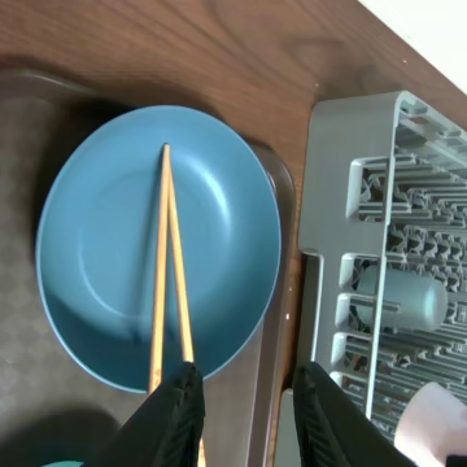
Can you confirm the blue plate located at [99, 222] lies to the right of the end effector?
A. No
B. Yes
A. No
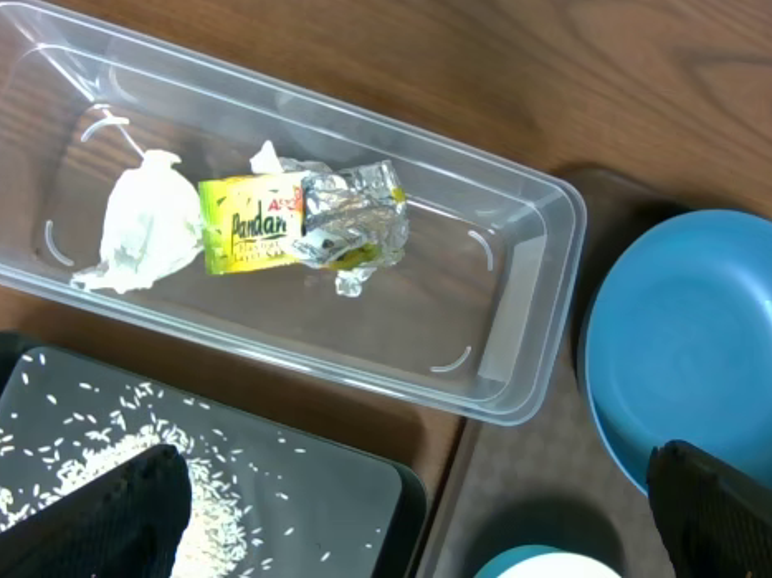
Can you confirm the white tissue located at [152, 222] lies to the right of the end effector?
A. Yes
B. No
B. No
